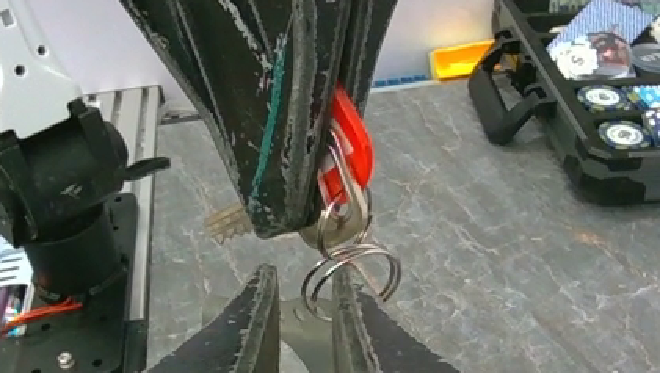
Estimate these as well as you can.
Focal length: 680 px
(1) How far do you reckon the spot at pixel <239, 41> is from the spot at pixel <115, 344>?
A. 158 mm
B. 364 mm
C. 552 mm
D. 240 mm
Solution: B.
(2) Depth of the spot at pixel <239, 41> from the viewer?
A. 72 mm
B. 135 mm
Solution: B.
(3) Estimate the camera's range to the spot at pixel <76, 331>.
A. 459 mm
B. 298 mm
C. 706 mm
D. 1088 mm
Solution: A.
